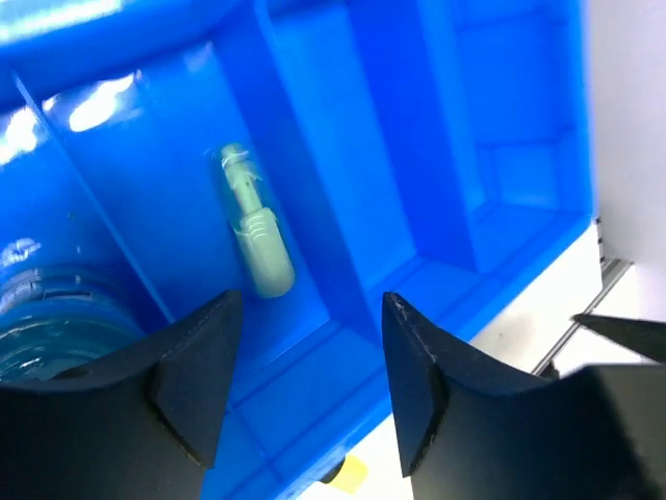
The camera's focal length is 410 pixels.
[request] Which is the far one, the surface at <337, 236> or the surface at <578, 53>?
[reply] The surface at <578, 53>
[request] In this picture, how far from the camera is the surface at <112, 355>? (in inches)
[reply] Roughly 3.4 in
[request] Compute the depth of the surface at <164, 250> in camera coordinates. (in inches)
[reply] Roughly 8.0 in
